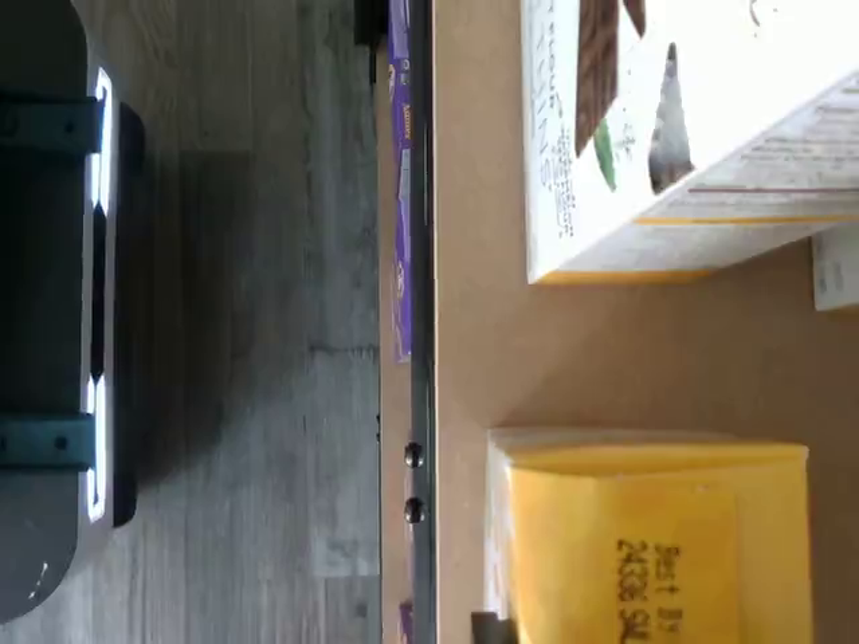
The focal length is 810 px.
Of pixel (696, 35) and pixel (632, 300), pixel (696, 35) is higher.
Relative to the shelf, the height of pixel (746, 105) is 14.6cm.
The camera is 24.7cm above the shelf.
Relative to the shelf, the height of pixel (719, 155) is 13.6cm.
